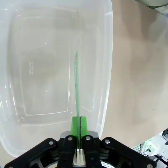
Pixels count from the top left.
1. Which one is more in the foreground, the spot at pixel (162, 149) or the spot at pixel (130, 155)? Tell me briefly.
Should be the spot at pixel (130, 155).
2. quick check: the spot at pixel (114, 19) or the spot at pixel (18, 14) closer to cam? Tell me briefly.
It looks like the spot at pixel (18, 14) is nearer.
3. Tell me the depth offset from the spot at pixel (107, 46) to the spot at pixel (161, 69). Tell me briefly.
By about 0.234m.
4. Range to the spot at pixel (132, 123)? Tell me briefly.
The depth is 0.456m.
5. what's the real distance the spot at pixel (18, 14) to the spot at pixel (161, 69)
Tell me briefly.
Close to 0.525m.
